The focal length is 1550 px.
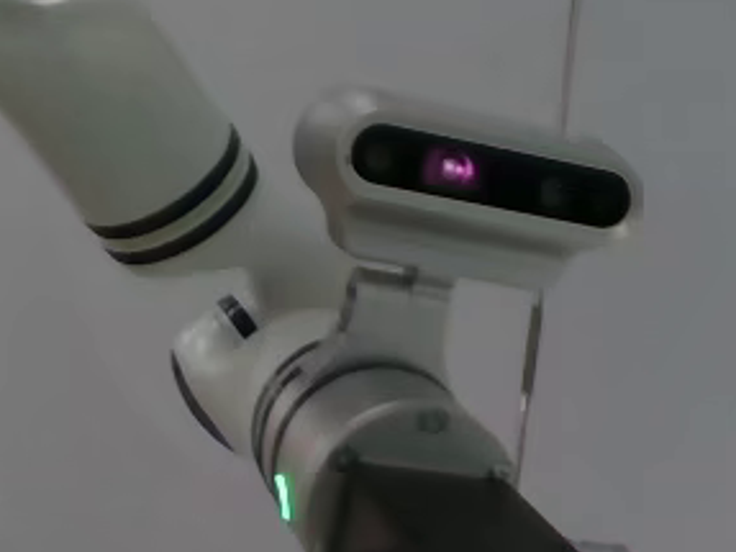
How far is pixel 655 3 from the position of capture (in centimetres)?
74.3

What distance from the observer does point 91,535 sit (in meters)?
0.788

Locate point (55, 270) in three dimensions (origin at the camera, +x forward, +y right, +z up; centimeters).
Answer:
(77.7, -15.2, 0.3)

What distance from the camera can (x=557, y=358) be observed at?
0.767 metres

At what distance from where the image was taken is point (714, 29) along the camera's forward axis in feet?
2.437

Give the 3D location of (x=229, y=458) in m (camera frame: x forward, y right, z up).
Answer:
(0.779, -0.068, -0.090)

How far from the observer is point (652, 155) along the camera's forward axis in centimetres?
75.1

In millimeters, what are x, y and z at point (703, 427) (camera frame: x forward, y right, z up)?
(765, 167, -76)

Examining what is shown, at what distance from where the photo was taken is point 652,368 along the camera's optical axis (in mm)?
764

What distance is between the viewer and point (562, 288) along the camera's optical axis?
0.763 m

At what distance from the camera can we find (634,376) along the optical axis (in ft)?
2.509

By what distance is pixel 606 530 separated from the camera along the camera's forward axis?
77.2 cm
